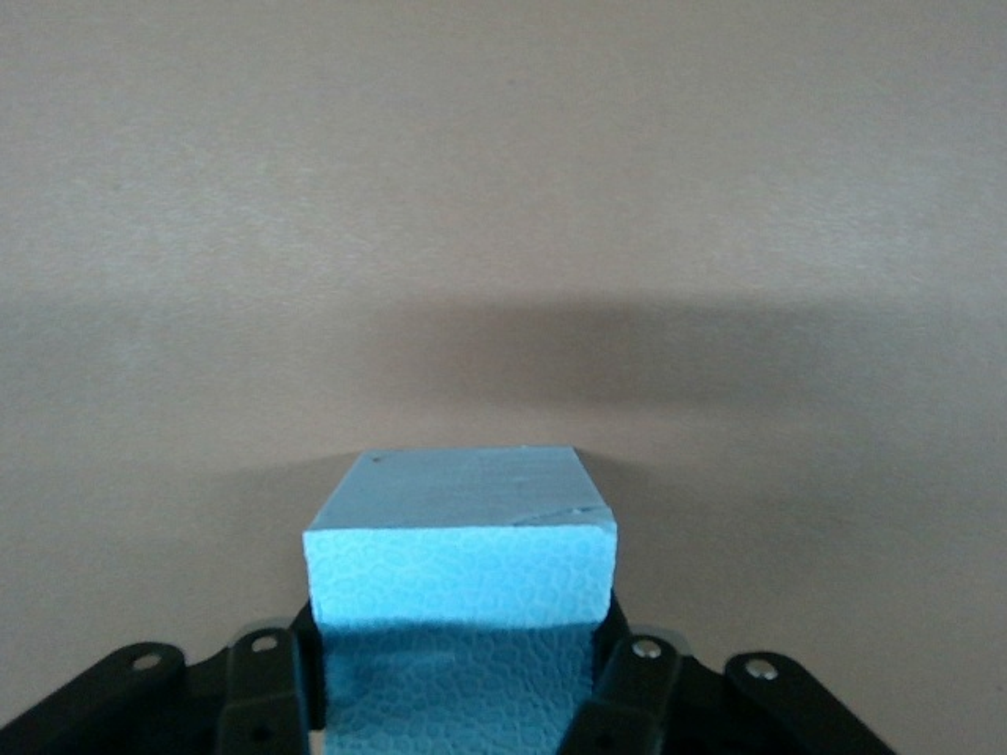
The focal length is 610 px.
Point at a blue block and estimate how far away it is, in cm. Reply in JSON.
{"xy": [463, 562], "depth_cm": 12.1}
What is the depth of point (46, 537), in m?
0.171
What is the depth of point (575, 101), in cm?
16.3
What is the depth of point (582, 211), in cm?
16.7
